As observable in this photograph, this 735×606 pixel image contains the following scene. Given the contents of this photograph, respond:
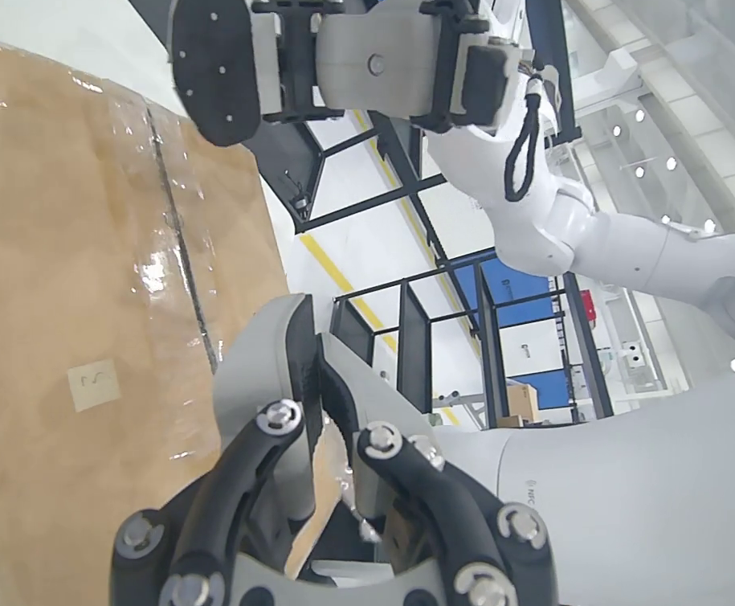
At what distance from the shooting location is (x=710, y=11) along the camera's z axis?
3.702 m

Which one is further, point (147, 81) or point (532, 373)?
point (532, 373)

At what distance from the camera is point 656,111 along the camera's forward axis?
14.138ft

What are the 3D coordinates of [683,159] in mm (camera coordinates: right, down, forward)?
(3268, -1487, 4126)

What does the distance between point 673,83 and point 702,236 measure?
16.934 feet

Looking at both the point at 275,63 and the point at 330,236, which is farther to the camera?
the point at 330,236

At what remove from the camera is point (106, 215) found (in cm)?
17.3

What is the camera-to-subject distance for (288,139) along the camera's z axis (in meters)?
1.148

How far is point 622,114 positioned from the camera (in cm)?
452.3

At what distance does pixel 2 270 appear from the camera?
0.127 metres

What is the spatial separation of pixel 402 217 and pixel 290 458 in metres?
3.319

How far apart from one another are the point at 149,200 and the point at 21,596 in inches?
7.09

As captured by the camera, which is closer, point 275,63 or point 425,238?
point 275,63

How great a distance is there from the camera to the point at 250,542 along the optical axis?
0.224 ft

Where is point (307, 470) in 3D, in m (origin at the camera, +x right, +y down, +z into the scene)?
(-0.015, 0.040, 0.089)

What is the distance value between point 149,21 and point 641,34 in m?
5.563

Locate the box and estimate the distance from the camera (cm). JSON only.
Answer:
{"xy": [28, 265], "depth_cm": 13.6}

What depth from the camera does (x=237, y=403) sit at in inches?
3.81
